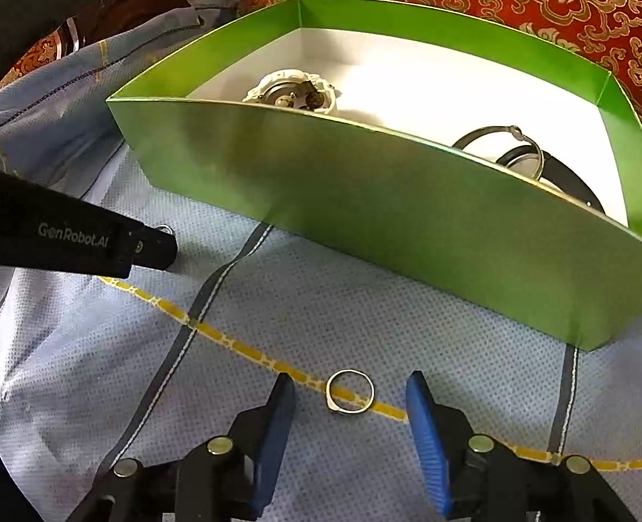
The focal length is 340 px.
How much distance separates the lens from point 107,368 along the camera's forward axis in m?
0.129

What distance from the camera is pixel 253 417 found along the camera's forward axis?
87 mm

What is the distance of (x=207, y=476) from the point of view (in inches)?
2.41

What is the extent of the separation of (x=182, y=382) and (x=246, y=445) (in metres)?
0.065

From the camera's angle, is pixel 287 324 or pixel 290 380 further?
pixel 287 324

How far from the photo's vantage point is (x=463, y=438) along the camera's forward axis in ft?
0.236

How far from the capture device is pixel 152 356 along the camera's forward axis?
133 millimetres

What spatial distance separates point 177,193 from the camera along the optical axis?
0.193 meters

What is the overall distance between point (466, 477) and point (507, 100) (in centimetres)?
27.2

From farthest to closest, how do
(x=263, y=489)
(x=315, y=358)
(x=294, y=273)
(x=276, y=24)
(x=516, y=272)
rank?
(x=276, y=24) > (x=294, y=273) > (x=315, y=358) > (x=516, y=272) > (x=263, y=489)

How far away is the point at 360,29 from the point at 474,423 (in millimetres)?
302

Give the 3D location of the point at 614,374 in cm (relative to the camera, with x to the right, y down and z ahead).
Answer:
(13.6, 4.9, 10.4)

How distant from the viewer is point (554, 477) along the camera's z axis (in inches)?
2.13

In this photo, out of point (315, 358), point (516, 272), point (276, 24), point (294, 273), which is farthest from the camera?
point (276, 24)

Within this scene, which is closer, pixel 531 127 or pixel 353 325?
pixel 353 325

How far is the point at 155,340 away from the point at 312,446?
85 mm

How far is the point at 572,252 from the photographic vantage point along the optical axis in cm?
8.6

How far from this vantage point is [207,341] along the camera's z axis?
137 millimetres

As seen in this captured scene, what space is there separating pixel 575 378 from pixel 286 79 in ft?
0.745

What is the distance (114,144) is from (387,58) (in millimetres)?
244

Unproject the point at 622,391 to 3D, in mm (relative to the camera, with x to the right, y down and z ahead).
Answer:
(139, 56, 98)

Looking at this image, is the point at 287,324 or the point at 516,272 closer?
the point at 516,272

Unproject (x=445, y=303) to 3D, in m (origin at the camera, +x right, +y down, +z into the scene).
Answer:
(0.054, 0.018, 0.138)
